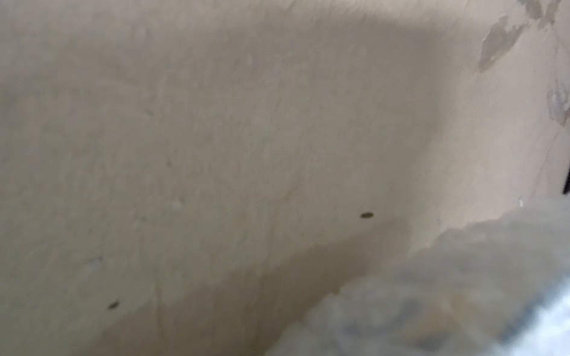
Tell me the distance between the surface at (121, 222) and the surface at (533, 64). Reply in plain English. Around 6.6 inches.
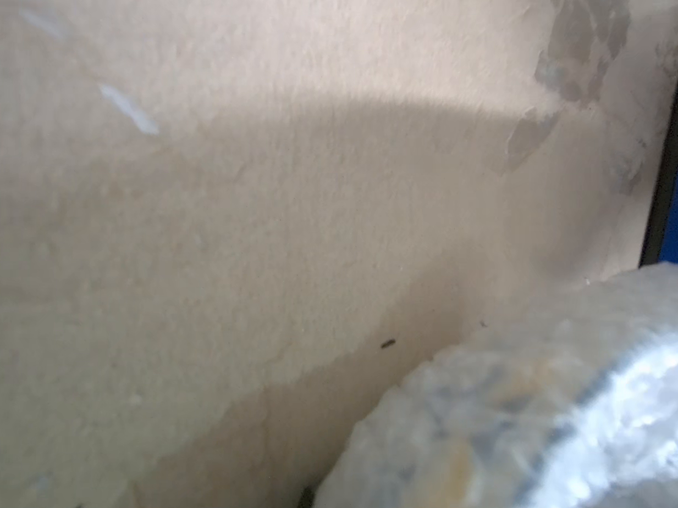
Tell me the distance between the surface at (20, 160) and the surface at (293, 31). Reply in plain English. Around 1.9 inches.
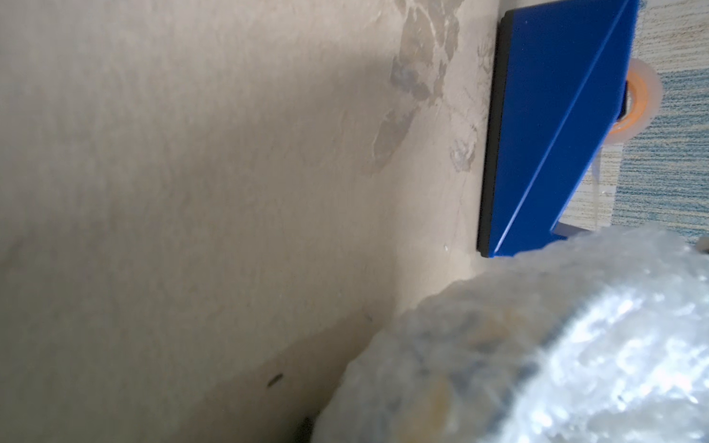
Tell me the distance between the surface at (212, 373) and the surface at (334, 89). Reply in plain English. Around 2.5 inches.
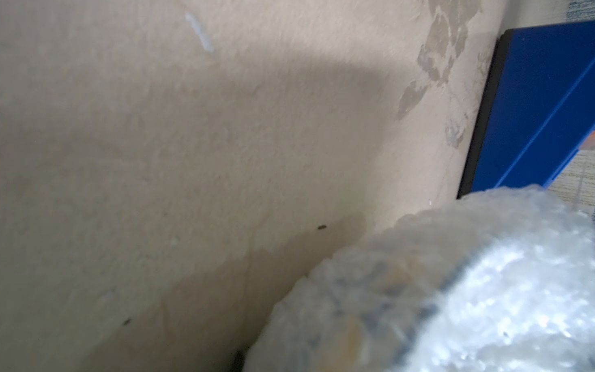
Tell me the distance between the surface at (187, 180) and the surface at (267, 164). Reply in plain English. Around 1.0 inches.
